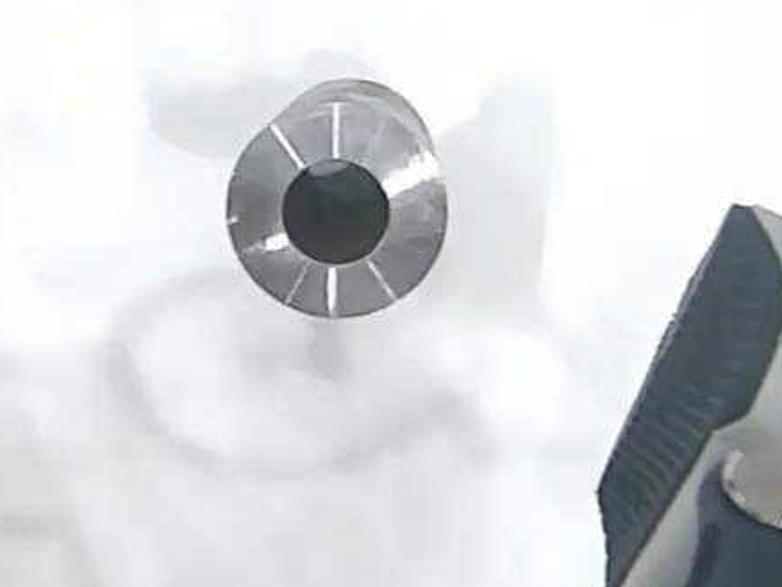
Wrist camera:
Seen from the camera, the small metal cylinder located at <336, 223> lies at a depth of 0.143 m.
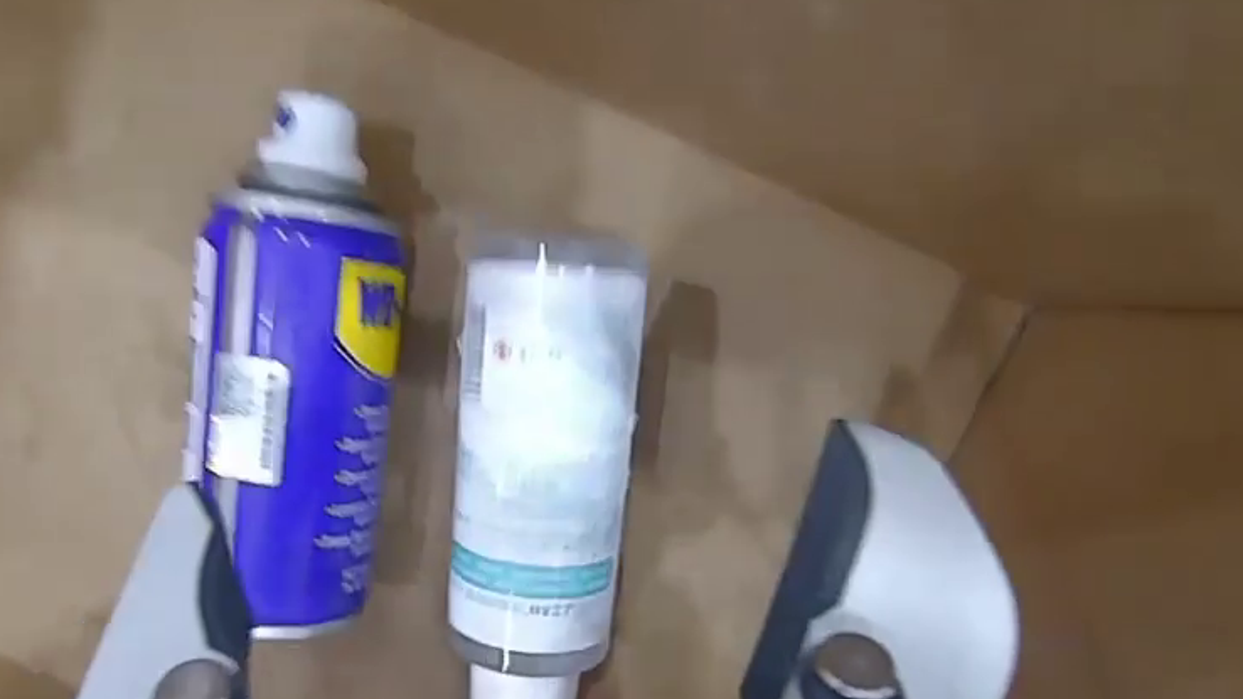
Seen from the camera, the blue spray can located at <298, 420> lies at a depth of 0.175 m.
